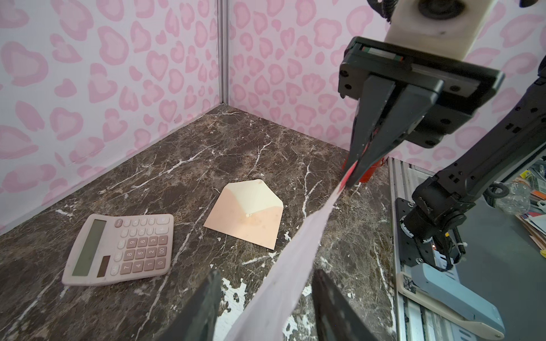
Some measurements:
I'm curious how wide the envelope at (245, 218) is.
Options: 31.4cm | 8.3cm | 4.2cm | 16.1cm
16.1cm
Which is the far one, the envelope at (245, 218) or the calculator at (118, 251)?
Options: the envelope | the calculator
the envelope
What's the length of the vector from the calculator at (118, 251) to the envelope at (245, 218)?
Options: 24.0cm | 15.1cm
24.0cm
